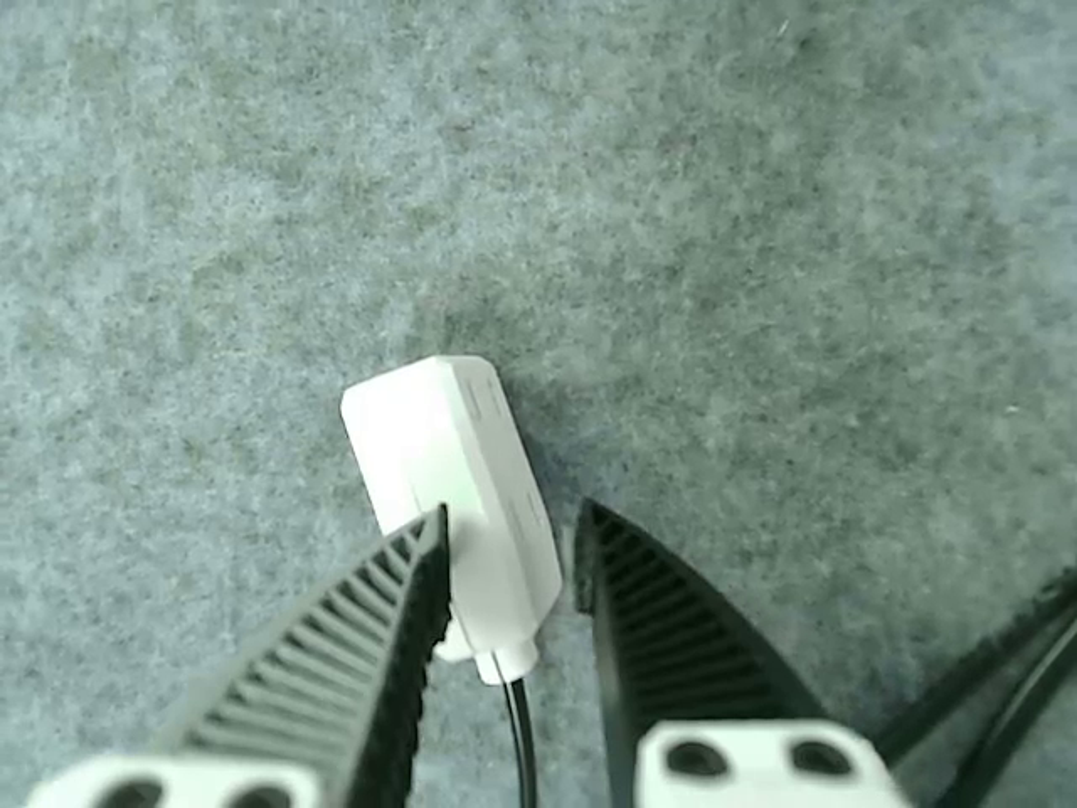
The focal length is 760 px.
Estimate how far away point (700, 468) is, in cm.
14.8
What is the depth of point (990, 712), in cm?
14.3
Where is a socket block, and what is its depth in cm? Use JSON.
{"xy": [450, 489], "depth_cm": 13.1}
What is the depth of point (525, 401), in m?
0.15
